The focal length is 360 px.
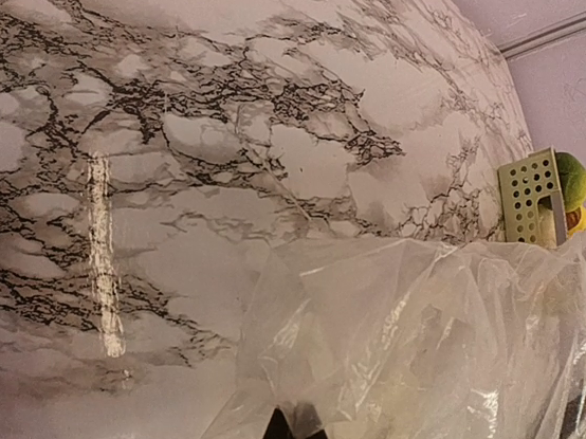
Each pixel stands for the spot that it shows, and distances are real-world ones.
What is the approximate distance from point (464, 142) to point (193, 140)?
0.309 m

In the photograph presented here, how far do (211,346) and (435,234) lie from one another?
0.662 ft

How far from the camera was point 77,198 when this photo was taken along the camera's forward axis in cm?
11.9

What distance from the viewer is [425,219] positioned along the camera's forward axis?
26.5 cm

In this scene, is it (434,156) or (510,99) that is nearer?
(434,156)

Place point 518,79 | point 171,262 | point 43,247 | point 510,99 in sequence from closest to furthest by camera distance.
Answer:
point 43,247
point 171,262
point 510,99
point 518,79

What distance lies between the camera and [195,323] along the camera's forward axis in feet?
0.457

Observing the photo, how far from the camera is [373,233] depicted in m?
0.221

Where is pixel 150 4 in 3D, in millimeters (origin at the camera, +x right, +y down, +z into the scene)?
(-73, -111, 151)

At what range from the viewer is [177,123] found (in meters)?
0.151

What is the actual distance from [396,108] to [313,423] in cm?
25.2

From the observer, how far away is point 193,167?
153mm

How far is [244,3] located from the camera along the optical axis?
0.191 metres

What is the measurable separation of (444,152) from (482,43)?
1.319ft

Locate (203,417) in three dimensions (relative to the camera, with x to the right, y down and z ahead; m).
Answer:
(-0.038, 0.083, 0.132)

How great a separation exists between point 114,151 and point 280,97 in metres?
0.099

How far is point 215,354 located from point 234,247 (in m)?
0.048

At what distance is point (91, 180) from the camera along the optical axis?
0.404ft

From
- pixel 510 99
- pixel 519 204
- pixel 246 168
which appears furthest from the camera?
pixel 510 99

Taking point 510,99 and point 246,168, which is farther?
point 510,99

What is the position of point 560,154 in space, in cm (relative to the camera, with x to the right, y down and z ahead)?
(32.2, -8.1, 34.4)

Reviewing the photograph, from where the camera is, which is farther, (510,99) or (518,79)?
(518,79)

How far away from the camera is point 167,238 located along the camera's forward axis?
0.140 meters
